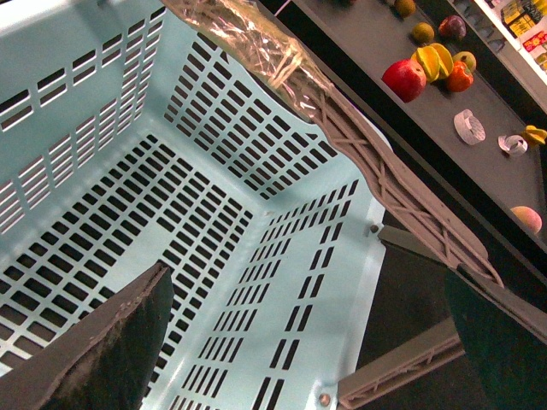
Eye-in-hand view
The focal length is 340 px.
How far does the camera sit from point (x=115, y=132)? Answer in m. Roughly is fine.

0.38

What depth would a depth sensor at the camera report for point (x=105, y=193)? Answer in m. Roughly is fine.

0.37

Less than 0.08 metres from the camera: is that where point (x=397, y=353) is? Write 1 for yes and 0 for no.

0

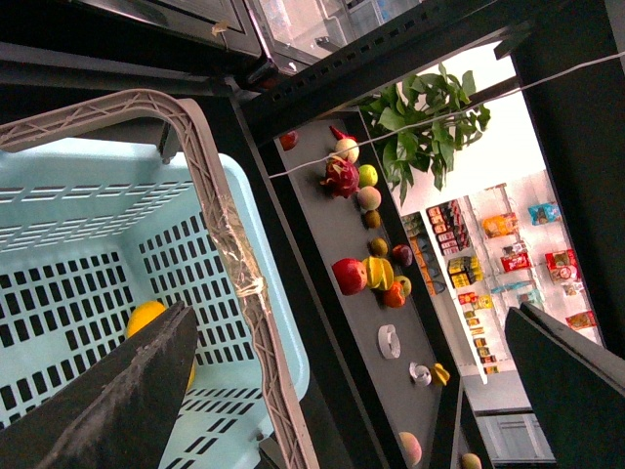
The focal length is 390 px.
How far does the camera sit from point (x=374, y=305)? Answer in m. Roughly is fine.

1.24

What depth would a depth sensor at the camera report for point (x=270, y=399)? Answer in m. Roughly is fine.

0.22

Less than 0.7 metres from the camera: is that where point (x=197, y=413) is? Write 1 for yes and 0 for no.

1

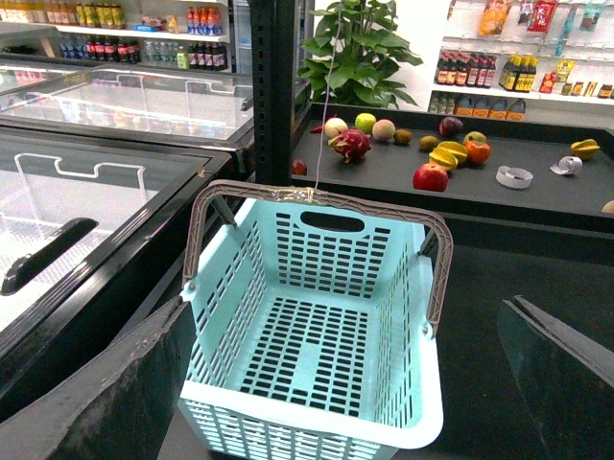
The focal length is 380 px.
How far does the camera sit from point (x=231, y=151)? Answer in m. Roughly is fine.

0.92

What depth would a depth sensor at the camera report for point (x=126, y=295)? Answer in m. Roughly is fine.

0.55

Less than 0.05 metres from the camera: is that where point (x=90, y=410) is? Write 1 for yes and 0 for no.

0

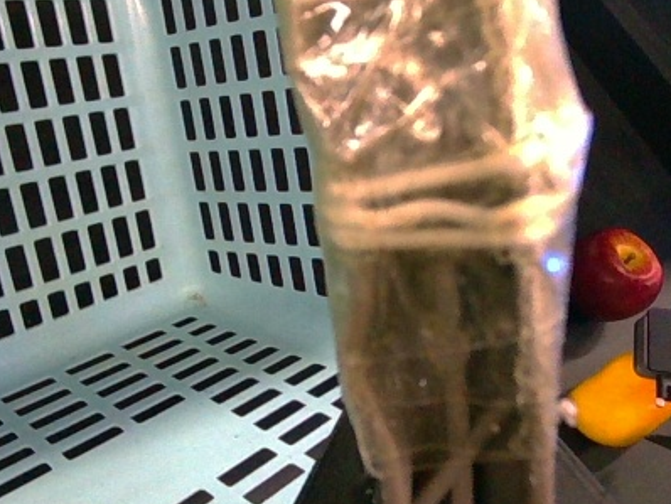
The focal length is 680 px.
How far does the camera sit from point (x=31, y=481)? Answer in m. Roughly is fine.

0.26

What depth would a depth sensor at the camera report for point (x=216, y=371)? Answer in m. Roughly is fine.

0.31

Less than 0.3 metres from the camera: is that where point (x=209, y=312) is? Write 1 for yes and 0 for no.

0

